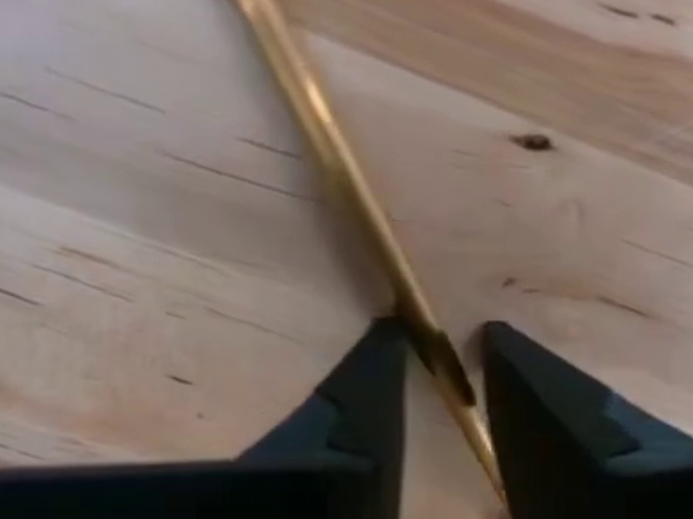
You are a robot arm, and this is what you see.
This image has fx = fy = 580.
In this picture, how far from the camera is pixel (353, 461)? about 2.3 inches
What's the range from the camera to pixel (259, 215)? about 3.6 inches
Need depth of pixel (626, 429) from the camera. about 2.5 inches
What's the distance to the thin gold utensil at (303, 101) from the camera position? about 3.3 inches
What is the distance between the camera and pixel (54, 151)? about 3.5 inches
